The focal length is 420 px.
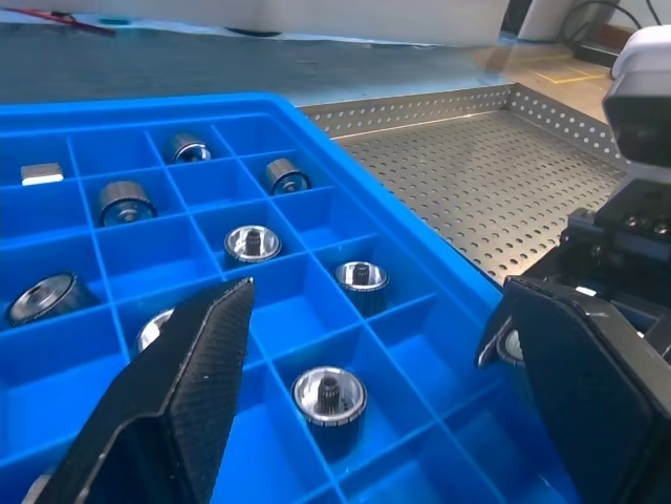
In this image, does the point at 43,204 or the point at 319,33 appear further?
the point at 319,33

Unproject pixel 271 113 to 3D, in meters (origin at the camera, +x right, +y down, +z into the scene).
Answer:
(-0.054, -0.119, 0.344)

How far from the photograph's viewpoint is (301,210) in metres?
0.284

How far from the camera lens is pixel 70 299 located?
18.7 cm

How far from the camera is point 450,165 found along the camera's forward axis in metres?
0.437

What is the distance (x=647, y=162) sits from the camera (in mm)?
155

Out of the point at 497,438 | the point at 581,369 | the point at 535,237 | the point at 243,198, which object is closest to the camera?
the point at 581,369

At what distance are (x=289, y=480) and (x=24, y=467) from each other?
9.4 cm

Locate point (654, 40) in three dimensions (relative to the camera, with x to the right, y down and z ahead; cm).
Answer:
(9.9, -6.7, 12.5)

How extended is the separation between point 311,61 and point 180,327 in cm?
63.1

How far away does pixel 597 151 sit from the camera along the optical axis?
516 millimetres

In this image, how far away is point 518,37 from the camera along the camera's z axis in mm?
968

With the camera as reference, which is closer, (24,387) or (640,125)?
(640,125)

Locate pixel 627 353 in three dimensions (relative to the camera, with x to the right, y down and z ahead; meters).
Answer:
(0.048, 0.016, 0.066)

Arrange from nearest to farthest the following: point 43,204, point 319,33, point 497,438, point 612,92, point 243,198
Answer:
point 612,92
point 497,438
point 43,204
point 243,198
point 319,33

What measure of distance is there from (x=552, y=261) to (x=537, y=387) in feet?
0.405

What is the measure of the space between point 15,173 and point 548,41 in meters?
1.147

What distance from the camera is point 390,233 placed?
0.806ft

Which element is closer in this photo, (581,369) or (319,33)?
(581,369)

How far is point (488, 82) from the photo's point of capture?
2.286ft

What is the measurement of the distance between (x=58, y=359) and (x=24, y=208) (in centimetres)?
11.0

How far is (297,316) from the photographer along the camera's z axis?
23.7 centimetres

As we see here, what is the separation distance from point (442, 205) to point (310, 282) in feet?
0.610
